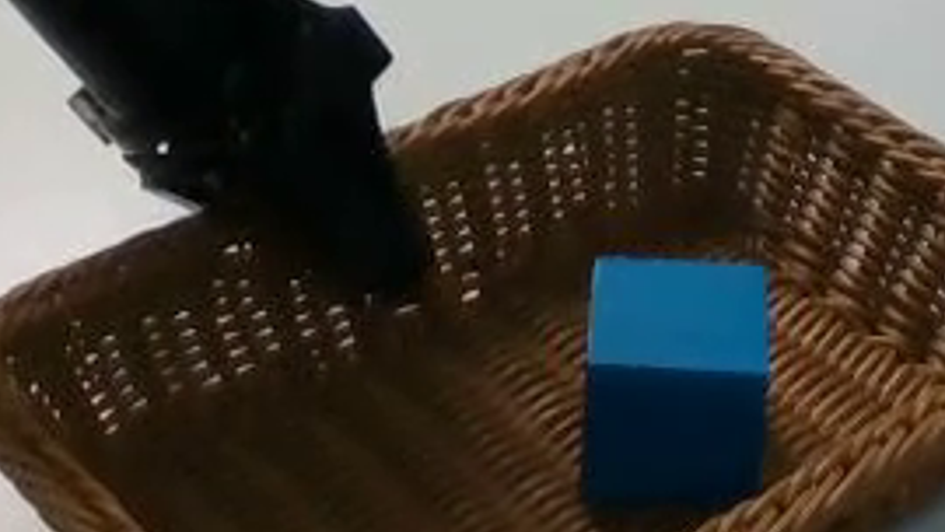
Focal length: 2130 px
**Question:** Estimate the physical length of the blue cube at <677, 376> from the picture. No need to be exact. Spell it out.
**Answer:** Seventy-two millimetres

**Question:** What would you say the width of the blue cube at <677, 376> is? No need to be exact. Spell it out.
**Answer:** Fifty millimetres

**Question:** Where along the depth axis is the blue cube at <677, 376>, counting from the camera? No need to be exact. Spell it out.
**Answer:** Five hundred eighty-three millimetres

